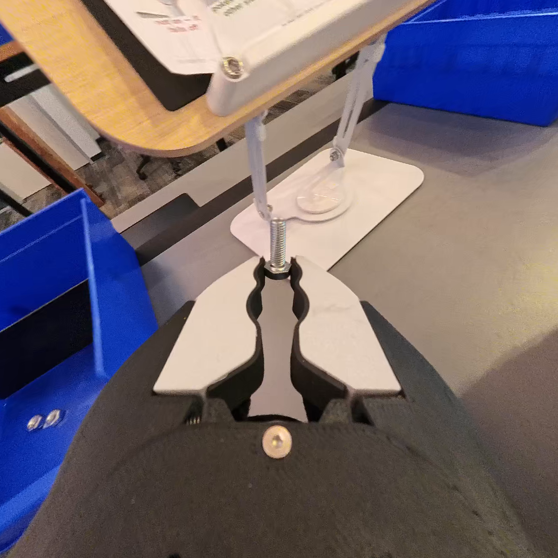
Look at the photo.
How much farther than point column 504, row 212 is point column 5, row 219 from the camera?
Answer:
Point column 5, row 219 is 246.0 centimetres farther back.
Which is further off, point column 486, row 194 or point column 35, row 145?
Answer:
Point column 35, row 145 is further away.
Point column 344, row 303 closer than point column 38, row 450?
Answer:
Yes.
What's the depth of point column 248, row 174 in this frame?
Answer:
Point column 248, row 174 sits about 40.8 centimetres away.
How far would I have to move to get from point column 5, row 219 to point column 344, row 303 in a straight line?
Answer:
416.3 centimetres or so.
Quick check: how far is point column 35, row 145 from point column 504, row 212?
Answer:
About 273.1 centimetres.
